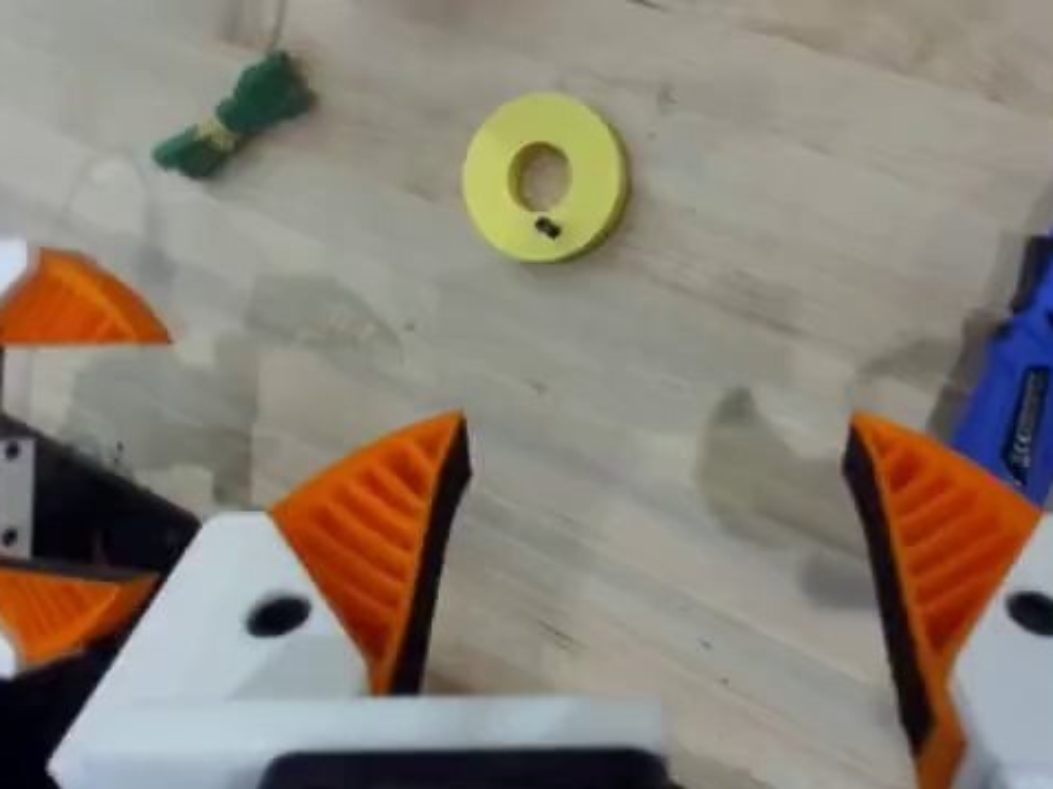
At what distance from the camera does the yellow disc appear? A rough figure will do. 17 inches
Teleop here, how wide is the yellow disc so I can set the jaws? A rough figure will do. 3 inches
